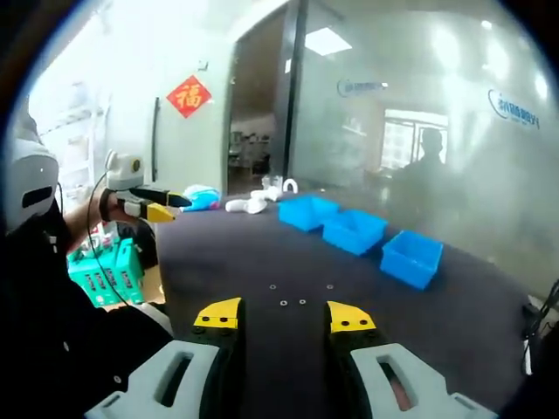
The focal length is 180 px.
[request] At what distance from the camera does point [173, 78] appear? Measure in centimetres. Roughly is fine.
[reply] Maybe 109 centimetres.
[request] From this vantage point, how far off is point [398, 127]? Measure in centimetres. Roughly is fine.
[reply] 53 centimetres, roughly.
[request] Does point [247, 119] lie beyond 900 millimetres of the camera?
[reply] yes
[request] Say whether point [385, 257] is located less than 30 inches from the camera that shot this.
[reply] yes
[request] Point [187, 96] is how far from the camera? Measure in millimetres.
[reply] It's 1246 millimetres away.
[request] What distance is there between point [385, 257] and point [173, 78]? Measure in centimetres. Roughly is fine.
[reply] That's roughly 198 centimetres.
